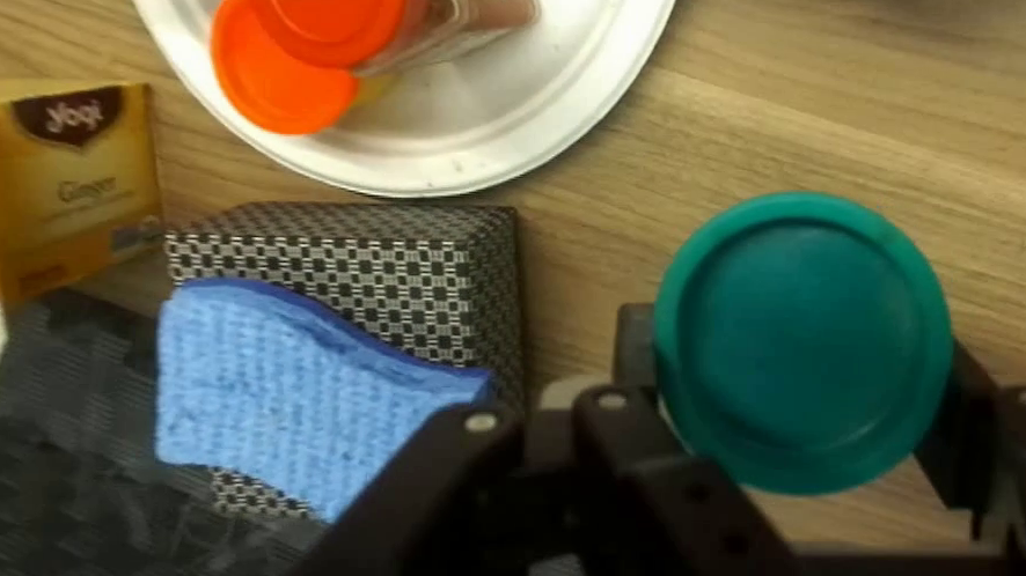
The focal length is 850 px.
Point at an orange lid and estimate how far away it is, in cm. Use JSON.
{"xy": [290, 95], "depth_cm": 28.1}
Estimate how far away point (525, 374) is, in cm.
35.4
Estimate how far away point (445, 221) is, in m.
0.298
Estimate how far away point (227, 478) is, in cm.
31.0
